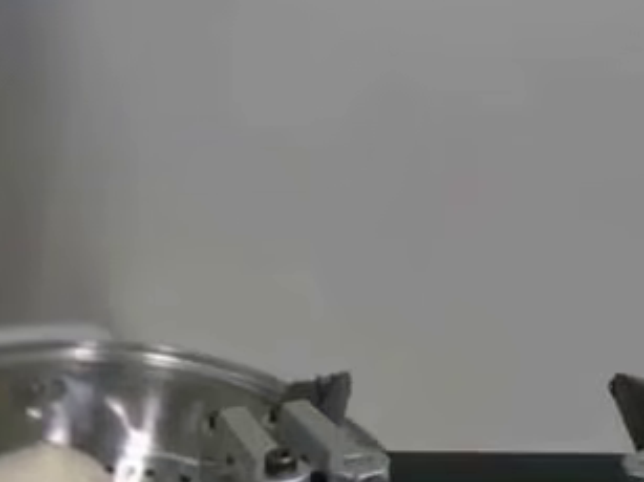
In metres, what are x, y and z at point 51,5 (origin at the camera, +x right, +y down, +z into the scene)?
(-0.396, -0.354, 1.109)

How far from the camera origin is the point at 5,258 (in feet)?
4.00

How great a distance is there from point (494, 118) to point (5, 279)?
94.9cm

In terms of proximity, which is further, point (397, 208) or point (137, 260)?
point (137, 260)

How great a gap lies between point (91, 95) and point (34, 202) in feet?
0.73

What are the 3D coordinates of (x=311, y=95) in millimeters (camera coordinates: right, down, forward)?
(-7, -144, 689)

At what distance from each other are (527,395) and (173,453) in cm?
25.3

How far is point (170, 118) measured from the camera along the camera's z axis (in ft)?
2.87

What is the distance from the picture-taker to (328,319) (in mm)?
666

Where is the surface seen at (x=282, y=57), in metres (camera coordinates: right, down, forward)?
(-0.038, -0.189, 0.723)

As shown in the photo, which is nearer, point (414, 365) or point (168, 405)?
point (168, 405)

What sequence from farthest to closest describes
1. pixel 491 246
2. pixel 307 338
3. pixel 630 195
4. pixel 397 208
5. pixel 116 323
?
pixel 116 323
pixel 307 338
pixel 397 208
pixel 491 246
pixel 630 195

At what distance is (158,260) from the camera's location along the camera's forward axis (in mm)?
894

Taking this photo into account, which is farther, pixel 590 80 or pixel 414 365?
pixel 414 365

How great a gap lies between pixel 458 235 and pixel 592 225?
11.9 cm

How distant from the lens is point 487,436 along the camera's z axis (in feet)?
1.75

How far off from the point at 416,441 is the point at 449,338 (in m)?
0.10

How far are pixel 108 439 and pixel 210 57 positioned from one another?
1.568 ft

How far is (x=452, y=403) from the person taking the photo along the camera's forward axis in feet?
1.83

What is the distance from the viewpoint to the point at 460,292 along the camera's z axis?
551 mm

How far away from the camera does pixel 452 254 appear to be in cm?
55.8

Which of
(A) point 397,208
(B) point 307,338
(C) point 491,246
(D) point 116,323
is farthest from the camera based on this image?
(D) point 116,323

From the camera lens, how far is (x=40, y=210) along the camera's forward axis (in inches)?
44.62
